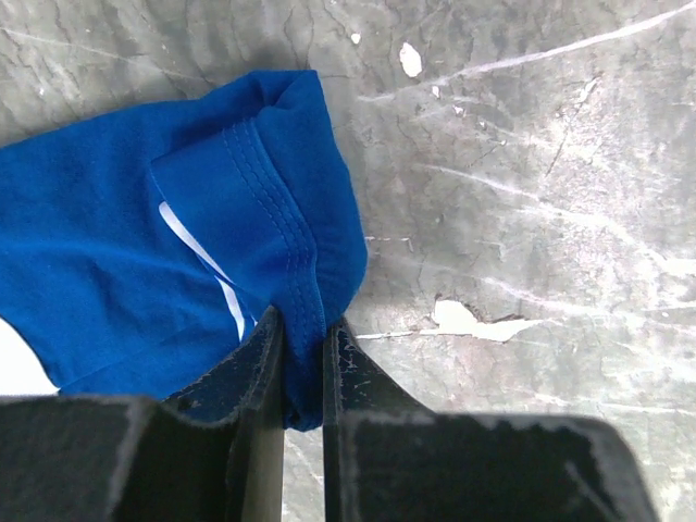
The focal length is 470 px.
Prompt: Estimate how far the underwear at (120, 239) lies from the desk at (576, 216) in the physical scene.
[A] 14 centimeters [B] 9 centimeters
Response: A

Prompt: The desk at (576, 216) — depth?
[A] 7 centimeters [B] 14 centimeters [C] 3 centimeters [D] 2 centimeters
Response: B

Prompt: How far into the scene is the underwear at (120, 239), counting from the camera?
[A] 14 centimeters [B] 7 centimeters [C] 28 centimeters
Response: A

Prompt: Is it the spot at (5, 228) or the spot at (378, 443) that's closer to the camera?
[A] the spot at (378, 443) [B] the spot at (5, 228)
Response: A

